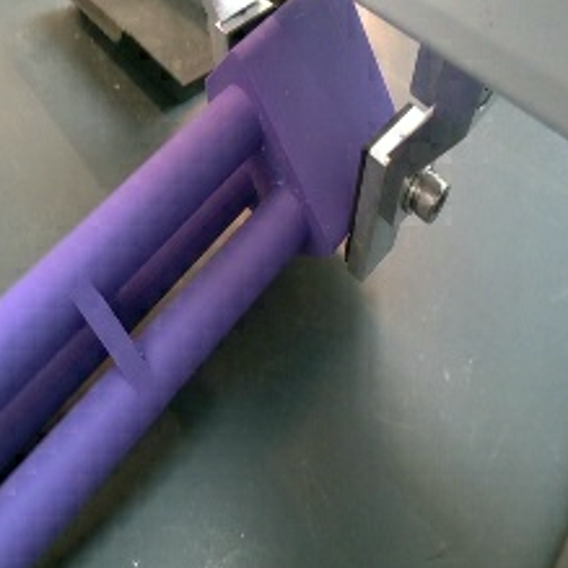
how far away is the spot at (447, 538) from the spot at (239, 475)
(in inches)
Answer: 2.3 in.
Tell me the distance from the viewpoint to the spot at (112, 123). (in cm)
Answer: 20.1 cm.
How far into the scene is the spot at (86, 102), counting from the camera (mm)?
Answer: 209 mm.
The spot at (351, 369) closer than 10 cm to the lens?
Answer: No.
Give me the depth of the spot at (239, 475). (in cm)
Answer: 12.0 cm.
